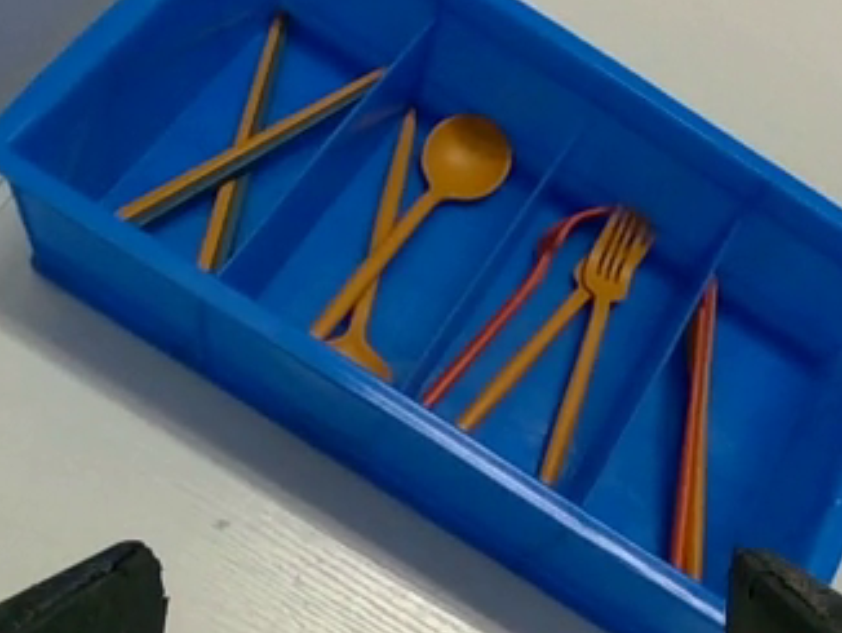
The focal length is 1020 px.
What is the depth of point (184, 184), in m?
0.445
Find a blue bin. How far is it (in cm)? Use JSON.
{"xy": [825, 308], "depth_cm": 47.4}
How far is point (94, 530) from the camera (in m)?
0.402
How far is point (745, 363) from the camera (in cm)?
49.7
